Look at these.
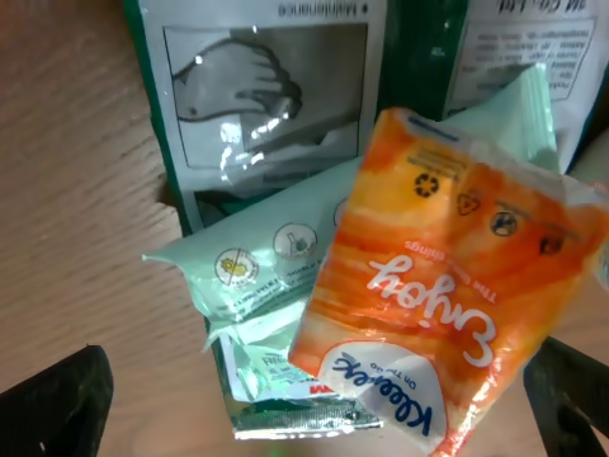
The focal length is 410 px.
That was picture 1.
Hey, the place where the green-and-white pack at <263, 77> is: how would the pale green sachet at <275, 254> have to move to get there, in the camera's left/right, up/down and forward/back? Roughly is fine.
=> Left: 0 cm, up: 5 cm, back: 1 cm.
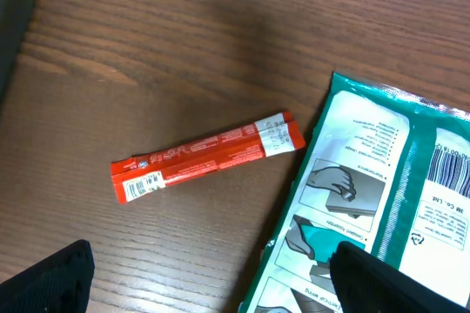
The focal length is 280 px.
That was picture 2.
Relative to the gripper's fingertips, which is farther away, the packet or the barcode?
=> The barcode.
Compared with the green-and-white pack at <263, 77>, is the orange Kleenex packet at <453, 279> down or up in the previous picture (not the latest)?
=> Down.
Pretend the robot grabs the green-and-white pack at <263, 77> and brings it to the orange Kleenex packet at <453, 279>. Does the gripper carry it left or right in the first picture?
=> Right.
